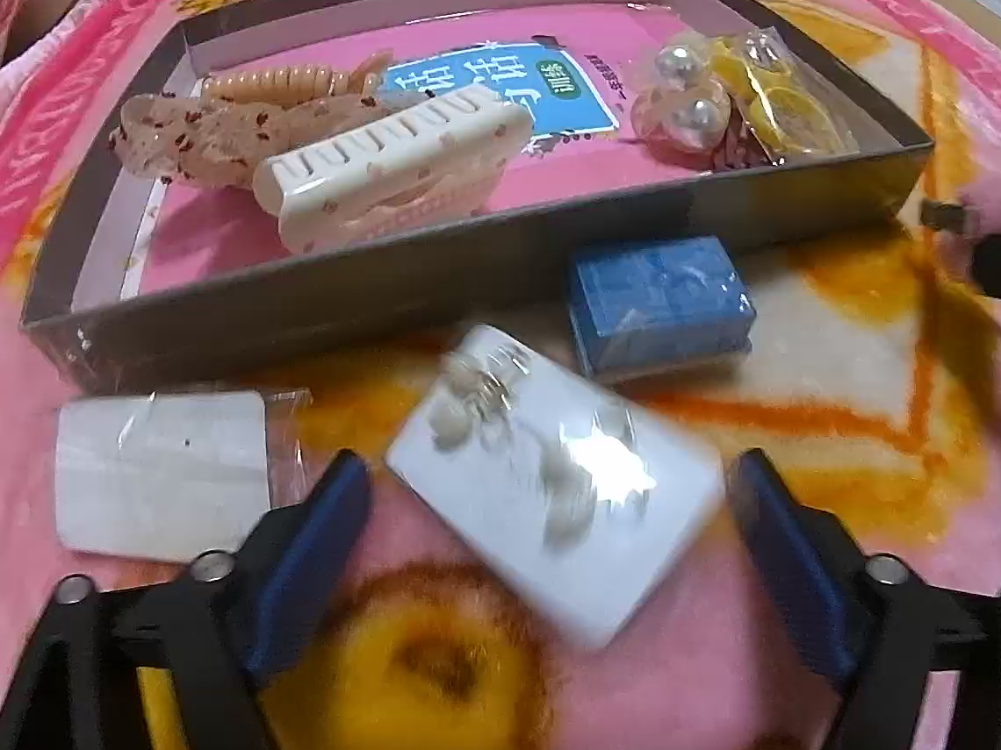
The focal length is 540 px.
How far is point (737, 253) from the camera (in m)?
0.162
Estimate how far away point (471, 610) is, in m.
0.098
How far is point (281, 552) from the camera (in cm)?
7.5
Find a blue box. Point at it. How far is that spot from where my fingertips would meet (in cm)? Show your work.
Where the fingertips would meet: at (544, 461), depth ≈ 13.1 cm
Blue box: at (658, 306), depth ≈ 12.2 cm
Ahead = object depth - fingertip depth = 12.2 - 13.1 = -0.9 cm
Right of the fingertips ≈ 2.6 cm
Down from the fingertips ≈ -3.8 cm
Total distance = sqrt(ahead^2 + right^2 + down^2) = sqrt((-0.9)^2 + 2.6^2 + (-3.8)^2) = 4.7 cm
